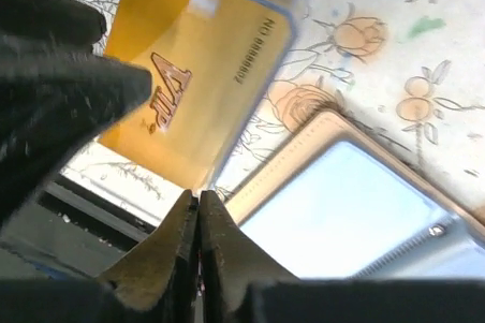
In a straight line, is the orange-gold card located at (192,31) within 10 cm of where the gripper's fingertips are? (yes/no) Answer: Yes
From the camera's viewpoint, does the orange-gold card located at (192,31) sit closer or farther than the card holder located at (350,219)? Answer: Closer
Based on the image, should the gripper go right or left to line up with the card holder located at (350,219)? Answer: Right
